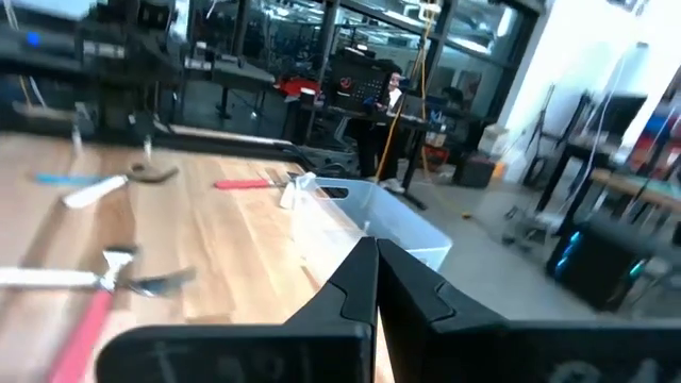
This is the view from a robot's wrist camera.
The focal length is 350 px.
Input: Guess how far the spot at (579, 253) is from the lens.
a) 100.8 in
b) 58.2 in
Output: a) 100.8 in
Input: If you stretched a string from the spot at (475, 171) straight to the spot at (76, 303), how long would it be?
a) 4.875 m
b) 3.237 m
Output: a) 4.875 m
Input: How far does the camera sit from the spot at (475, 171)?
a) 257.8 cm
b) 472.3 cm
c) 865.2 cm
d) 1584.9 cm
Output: b) 472.3 cm
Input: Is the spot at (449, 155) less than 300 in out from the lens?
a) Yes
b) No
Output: a) Yes
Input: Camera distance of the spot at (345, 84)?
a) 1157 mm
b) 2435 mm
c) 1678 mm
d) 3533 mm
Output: b) 2435 mm
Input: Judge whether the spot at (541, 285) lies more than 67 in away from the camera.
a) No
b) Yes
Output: b) Yes
